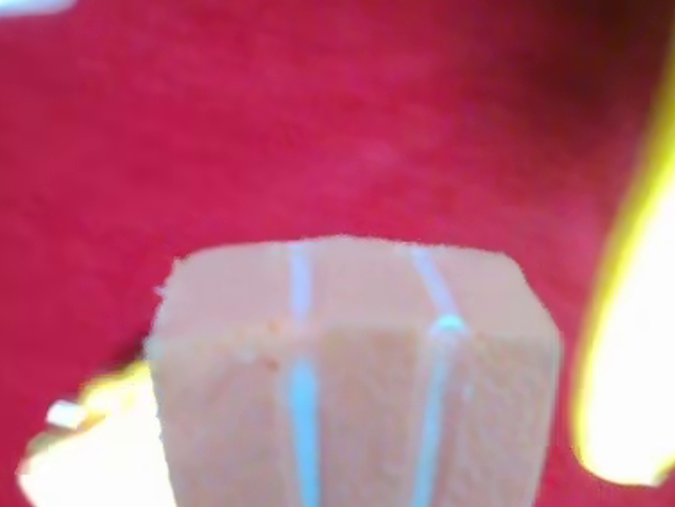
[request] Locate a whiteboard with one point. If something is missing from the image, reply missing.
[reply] missing
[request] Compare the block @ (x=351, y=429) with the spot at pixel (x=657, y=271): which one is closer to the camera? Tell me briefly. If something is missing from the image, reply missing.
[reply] The block @ (x=351, y=429) is the nearer one.
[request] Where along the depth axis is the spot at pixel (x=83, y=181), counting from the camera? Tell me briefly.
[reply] Its depth is about 25.0 cm.
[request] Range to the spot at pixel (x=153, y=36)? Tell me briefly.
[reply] 24.1 cm or so.
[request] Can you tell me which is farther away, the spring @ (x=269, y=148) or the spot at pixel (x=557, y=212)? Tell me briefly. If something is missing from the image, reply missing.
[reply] missing
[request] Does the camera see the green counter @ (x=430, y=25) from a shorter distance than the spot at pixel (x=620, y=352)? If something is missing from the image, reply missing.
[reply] missing
